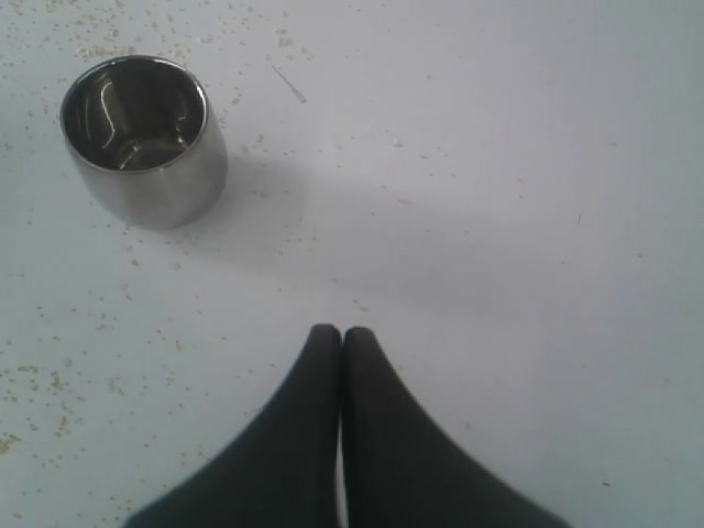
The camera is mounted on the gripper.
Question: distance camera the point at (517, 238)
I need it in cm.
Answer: 34.8

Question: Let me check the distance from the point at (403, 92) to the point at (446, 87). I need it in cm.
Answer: 3.3

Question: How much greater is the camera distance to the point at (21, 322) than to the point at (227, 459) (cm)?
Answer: 22.8

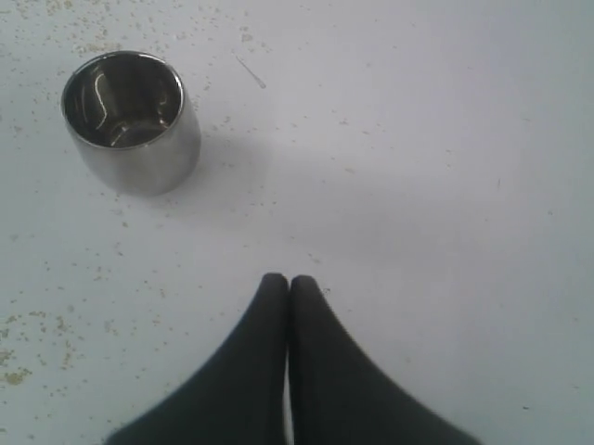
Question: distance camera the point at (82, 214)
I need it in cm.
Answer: 32.4

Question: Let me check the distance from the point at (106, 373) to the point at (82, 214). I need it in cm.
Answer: 11.0

